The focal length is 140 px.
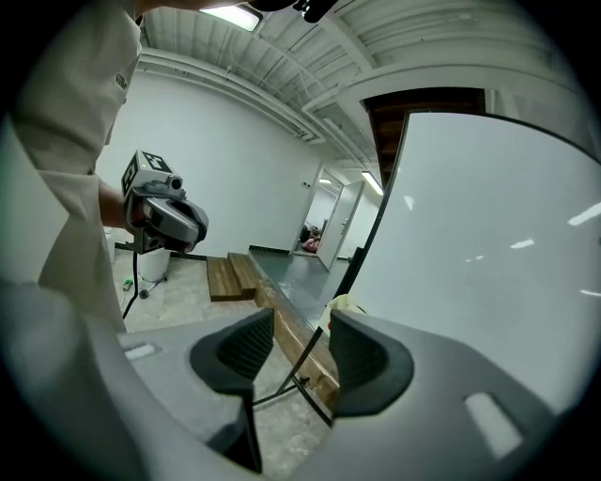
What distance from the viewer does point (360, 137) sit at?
203.8cm

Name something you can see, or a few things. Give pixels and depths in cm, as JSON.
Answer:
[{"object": "holder", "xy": [345, 305], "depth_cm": 38.4}]

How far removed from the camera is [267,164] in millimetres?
2139

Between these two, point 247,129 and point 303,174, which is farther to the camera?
point 303,174

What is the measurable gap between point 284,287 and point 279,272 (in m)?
0.37

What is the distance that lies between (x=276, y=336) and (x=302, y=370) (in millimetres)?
417

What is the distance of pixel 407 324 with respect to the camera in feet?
0.98

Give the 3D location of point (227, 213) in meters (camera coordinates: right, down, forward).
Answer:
(-1.165, -0.396, 2.038)

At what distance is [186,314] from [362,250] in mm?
1578

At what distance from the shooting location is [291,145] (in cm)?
225.2

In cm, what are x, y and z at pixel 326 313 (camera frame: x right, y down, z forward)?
(7.2, 22.6, 39.9)

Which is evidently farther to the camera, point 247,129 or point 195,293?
point 247,129

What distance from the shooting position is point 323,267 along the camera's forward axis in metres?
3.07

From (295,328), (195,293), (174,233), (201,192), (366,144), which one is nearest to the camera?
(174,233)

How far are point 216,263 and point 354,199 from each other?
280.0 cm

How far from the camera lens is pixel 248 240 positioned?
2.39 metres

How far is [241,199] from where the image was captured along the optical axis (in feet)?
6.87

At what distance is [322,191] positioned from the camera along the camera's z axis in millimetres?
4233
